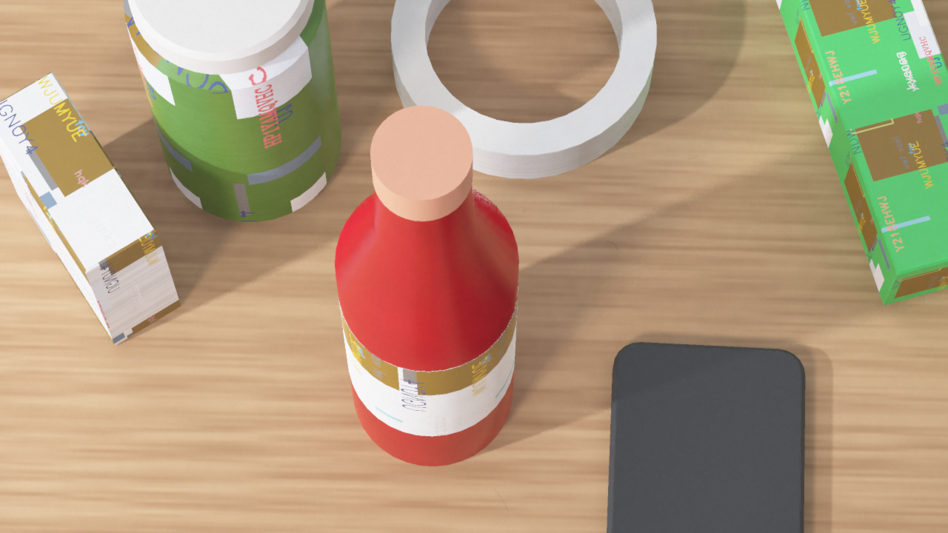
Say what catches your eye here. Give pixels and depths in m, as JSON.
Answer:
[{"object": "bottle", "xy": [428, 295], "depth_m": 0.830}]

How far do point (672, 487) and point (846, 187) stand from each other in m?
0.138

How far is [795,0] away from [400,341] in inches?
10.00

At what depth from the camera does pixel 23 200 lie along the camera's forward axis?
3.310 feet

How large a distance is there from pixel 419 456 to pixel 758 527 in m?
0.126

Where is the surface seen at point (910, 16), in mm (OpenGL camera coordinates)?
(165, 95, -1005)

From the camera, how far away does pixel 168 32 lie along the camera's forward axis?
87.7cm

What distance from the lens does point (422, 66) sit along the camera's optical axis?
1010 millimetres

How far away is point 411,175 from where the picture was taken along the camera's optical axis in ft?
2.533

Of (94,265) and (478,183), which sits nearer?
(94,265)

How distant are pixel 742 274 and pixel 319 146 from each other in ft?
0.553

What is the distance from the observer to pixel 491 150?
99.8cm

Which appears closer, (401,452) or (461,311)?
(461,311)

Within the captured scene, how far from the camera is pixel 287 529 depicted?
973 mm

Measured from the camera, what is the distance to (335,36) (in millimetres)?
1041

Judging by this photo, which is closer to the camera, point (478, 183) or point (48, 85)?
point (48, 85)

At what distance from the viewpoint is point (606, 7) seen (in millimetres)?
1037

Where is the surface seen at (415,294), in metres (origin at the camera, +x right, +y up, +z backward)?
(-0.018, -0.009, -0.830)
